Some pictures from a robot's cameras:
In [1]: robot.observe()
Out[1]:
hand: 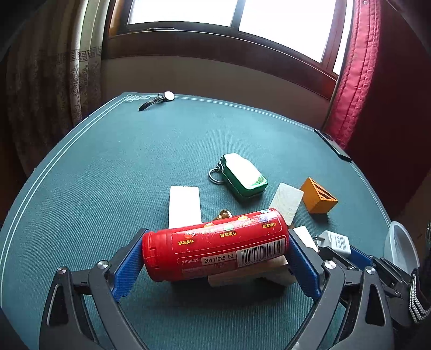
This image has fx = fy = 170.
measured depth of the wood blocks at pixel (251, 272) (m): 0.105
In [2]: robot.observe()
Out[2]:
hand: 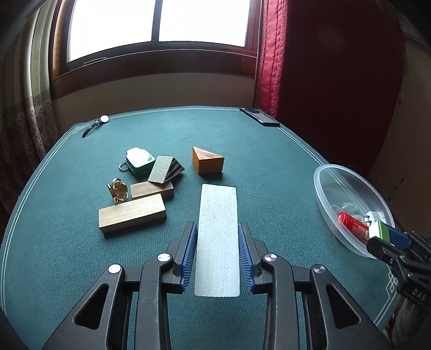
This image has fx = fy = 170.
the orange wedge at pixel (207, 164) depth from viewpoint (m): 0.262
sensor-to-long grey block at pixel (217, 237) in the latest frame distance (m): 0.113
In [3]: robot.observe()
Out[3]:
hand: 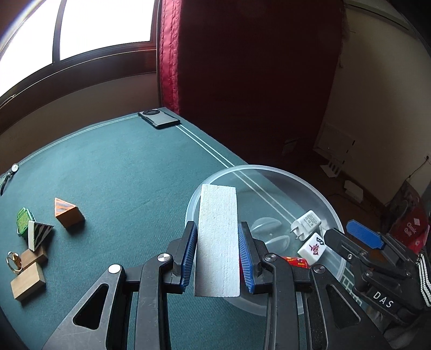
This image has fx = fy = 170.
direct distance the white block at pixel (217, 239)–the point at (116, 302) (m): 0.079
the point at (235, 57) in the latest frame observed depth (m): 0.479
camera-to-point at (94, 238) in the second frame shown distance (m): 0.159
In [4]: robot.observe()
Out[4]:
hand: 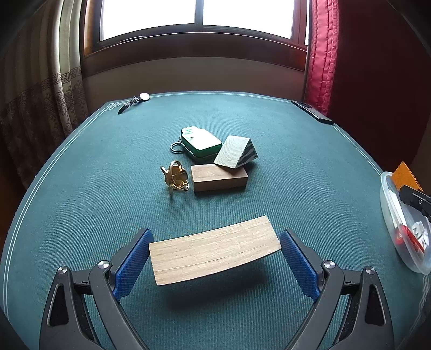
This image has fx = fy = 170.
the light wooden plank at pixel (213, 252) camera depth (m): 0.099
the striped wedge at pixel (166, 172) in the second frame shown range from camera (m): 0.223
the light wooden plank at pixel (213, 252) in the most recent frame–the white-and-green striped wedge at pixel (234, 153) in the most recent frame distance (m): 0.115
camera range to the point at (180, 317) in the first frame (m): 0.095
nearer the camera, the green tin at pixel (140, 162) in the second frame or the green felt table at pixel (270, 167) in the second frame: green tin
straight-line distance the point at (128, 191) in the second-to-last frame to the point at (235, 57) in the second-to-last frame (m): 0.570
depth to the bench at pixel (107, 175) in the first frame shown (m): 0.179
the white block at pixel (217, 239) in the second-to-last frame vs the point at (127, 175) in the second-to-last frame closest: white block at pixel (217, 239) in the second-to-last frame
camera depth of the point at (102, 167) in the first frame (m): 0.188
